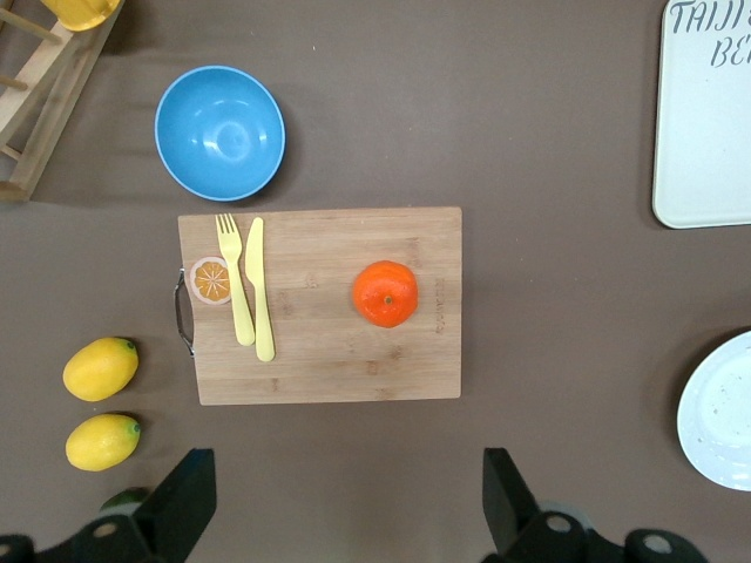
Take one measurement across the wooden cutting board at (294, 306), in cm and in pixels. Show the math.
Physical size ≈ 32.4 cm
Opposite edges: (193, 310), (462, 302)
Size in the image = √((462 - 193)² + (310 - 302)²) = 269 px
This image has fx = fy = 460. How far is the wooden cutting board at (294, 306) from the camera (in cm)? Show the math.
Depth = focal length · physical size / size in the image = 460 · 32.4 / 269 = 55.4 cm
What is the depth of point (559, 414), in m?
0.59
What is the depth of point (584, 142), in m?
0.53
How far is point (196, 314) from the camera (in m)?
0.55
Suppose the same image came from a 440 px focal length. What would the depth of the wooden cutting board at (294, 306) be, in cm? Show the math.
Depth = focal length · physical size / size in the image = 440 · 32.4 / 269 = 53.0 cm
